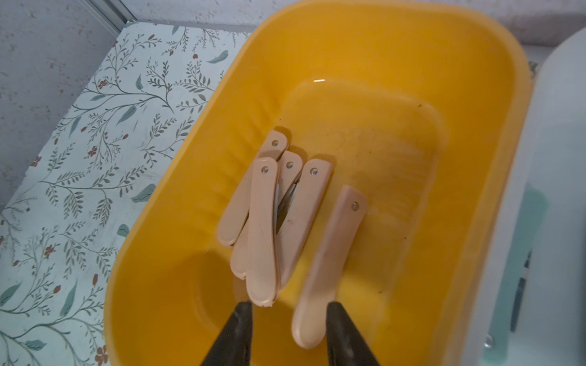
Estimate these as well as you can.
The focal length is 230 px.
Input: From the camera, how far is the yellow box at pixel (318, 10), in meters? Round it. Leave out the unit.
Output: 0.16
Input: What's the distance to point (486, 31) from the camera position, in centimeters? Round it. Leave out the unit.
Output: 12
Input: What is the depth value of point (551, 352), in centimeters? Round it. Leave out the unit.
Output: 12
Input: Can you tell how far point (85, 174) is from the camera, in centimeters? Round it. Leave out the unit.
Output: 27
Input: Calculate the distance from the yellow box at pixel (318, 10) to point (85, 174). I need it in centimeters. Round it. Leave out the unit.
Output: 31
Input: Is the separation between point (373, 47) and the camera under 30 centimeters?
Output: Yes.
